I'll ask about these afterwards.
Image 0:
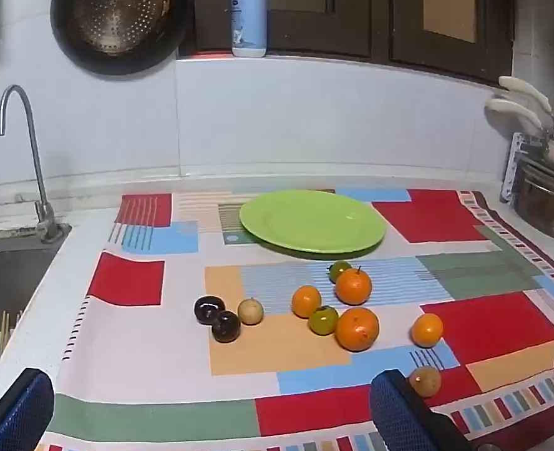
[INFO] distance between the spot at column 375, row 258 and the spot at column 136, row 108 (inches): 17.5
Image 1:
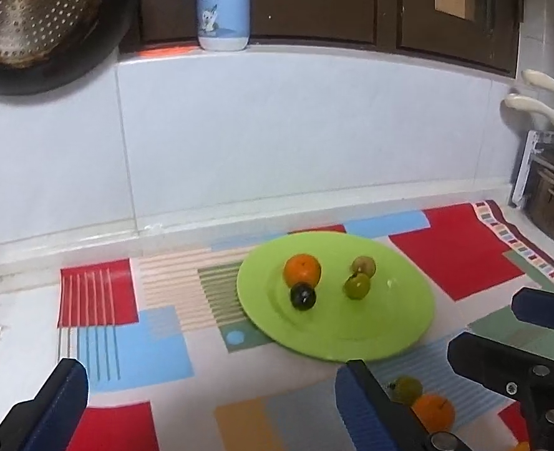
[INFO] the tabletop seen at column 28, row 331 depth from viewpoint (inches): 13.3
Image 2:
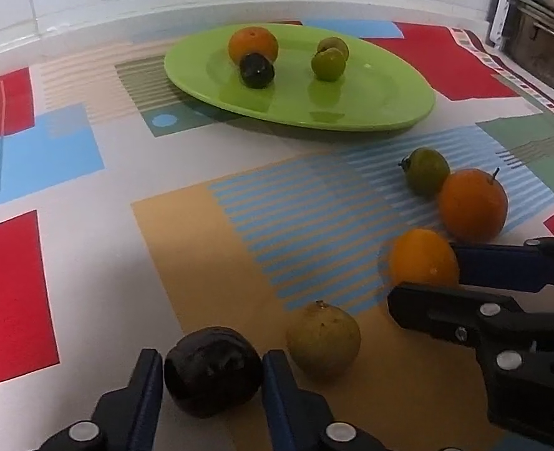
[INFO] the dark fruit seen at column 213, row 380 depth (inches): 4.1
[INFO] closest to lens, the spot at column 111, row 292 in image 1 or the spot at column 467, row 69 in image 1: spot at column 111, row 292 in image 1
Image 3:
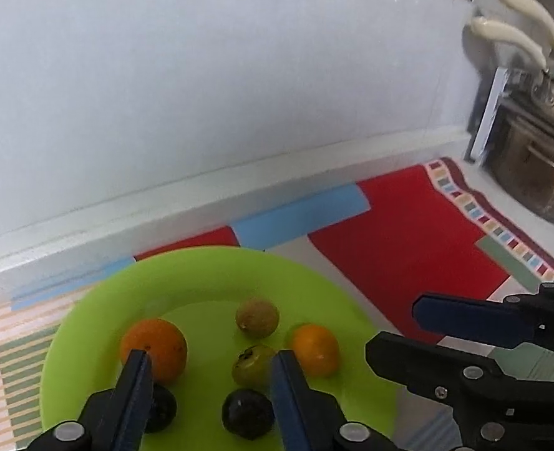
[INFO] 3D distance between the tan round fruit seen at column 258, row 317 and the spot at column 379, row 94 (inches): 10.9
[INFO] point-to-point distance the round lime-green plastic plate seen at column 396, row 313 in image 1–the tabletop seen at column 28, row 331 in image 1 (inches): 15.8
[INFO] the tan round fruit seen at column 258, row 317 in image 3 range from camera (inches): 9.6
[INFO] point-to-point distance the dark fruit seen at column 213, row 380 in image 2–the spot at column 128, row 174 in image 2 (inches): 5.5
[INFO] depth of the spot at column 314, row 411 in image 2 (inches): 3.4
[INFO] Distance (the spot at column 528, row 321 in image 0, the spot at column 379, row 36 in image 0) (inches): 22.5
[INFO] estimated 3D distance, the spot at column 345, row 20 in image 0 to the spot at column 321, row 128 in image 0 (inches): 9.0
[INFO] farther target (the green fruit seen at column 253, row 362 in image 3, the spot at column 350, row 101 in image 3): spot at column 350, row 101 in image 3
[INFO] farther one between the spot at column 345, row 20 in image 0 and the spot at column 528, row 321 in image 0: spot at column 345, row 20 in image 0
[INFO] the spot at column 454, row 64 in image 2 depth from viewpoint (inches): 16.9
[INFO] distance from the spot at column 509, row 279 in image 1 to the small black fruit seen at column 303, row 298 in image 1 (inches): 12.9
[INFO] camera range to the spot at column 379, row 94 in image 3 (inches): 15.3
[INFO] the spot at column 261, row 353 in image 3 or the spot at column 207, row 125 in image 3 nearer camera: spot at column 261, row 353 in image 3
